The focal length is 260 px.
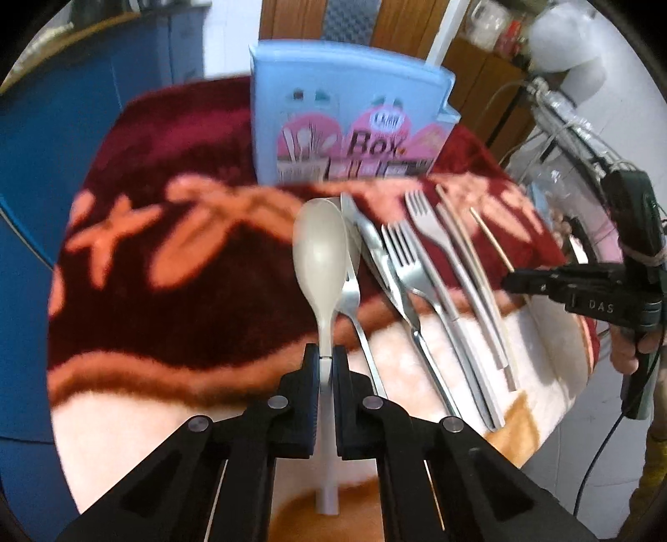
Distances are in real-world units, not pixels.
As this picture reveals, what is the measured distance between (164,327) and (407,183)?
23.7 cm

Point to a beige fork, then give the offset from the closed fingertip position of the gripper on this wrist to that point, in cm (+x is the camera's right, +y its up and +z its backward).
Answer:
(425, 217), offset (8.4, 9.4, -7.7)

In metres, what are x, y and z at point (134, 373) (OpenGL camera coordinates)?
(-0.116, -0.053, -0.116)

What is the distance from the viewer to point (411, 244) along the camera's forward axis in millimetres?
189

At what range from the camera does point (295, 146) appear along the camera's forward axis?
0.173 metres

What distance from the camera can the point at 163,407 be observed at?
0.113 m

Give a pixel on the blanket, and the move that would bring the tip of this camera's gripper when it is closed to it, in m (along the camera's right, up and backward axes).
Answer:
(175, 259), offset (-0.103, 0.053, -0.022)

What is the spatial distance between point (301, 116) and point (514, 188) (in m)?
0.322

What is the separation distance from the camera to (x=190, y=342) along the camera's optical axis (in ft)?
0.435

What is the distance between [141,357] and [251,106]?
19.0 cm

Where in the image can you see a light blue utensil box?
(350,125)

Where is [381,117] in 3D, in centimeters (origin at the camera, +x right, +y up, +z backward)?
(4.1, 12.9, -16.5)

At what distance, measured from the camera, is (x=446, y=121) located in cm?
18.4

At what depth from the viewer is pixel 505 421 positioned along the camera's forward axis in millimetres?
138

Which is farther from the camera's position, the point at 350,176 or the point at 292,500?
the point at 350,176

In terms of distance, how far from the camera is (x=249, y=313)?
0.482 feet

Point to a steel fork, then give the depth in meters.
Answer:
(401, 254), 0.183 meters

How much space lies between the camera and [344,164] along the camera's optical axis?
0.663 feet

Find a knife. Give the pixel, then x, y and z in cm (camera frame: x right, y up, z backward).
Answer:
[370,237], at (3.1, 3.5, -18.2)

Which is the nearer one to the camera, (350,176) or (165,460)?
(165,460)

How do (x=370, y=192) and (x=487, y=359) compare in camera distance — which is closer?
(x=487, y=359)

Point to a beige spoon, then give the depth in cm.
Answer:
(320, 254), 14.2 cm

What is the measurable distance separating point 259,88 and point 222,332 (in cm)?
15.7
